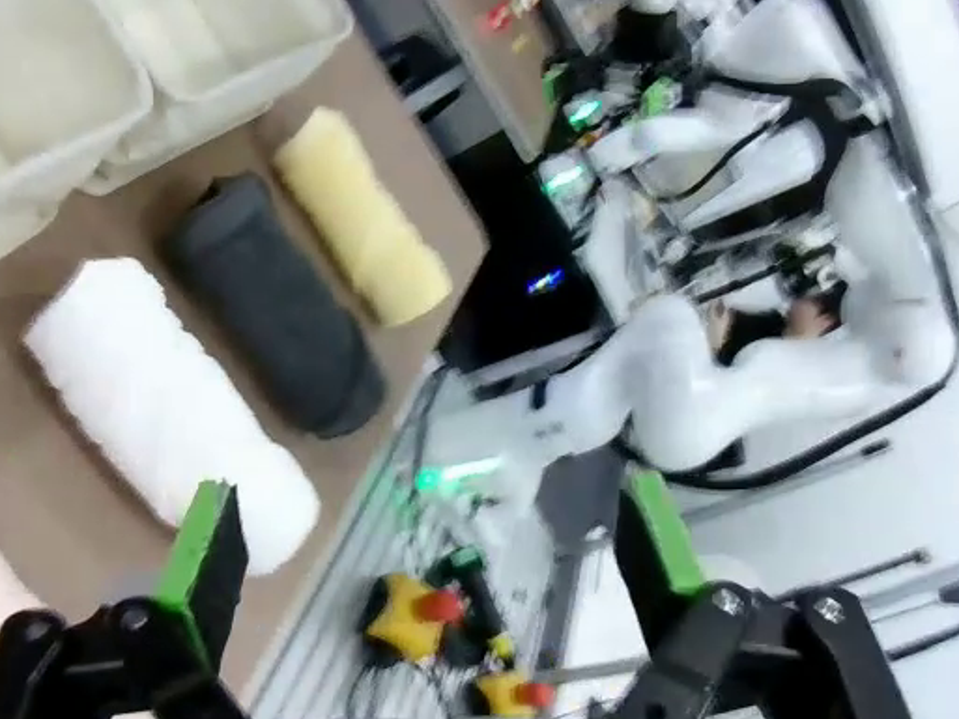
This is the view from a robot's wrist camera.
Jaw opening for the yellow towel at <395, 271>? Reply in plain English.
About 7.5 centimeters.

Which one is more distant from the lens: the yellow towel at <395, 271> or the white towel at <163, 411>? Reply in plain English.
The yellow towel lies farther out.

The yellow towel at <395, 271>: how long? Reply in plain English.
Somewhere around 20.9 centimeters.

